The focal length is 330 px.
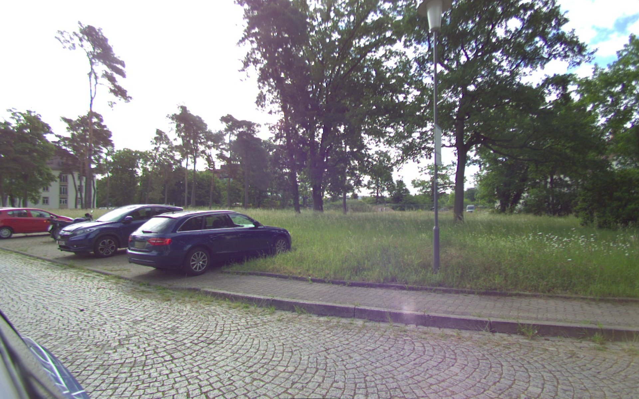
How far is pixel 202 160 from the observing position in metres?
69.0

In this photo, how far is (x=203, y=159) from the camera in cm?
6917

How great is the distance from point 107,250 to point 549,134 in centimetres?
2243

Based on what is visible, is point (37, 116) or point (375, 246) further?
point (37, 116)

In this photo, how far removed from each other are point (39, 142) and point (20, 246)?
65273mm

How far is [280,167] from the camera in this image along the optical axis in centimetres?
2863

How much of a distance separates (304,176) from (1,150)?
4470 cm

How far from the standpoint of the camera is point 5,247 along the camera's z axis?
1302 cm

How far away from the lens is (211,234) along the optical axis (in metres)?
7.86

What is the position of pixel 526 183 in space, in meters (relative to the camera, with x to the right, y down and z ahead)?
(25.05, -1.74, 39.32)

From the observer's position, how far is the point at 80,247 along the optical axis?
32.2ft

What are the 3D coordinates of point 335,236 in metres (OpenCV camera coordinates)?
(0.71, 1.25, 11.16)

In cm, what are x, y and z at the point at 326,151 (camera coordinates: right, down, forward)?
(131, -491, 3587)

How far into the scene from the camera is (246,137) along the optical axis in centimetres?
6996

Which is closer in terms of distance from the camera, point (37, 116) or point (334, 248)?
point (334, 248)

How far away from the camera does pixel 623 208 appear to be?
1831 cm

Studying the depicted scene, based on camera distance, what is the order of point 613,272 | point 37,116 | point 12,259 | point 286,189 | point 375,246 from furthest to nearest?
point 37,116 > point 286,189 > point 12,259 > point 375,246 > point 613,272

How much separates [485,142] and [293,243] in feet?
53.4

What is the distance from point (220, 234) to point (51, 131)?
7349 cm

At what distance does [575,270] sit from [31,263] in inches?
520

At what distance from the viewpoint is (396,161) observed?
74.5 ft

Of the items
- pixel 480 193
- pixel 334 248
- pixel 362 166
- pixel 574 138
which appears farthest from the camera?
pixel 480 193
